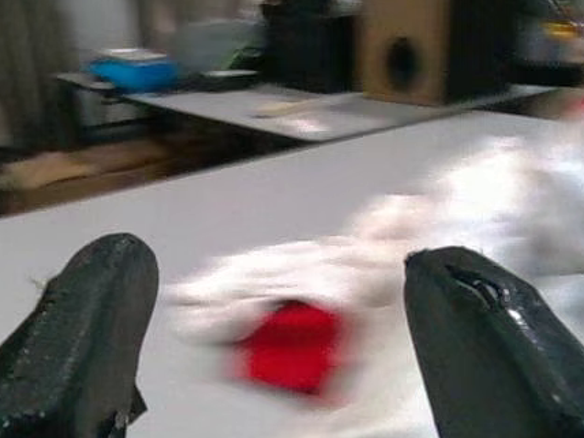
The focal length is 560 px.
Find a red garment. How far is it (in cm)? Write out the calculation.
Pixel: (288, 354)
Opposite edges: (280, 386), (301, 303)
Size in pixels = √((301 − 280)² + (386 − 303)²) = 86 px
Real size ≈ 5.7 cm
Distance from the camera = focal length × real size / size in pixels = 560 × 5.7 / 86 = 37.1 cm
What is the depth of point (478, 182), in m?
0.35
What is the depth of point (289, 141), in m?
0.91
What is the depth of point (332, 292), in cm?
37.2
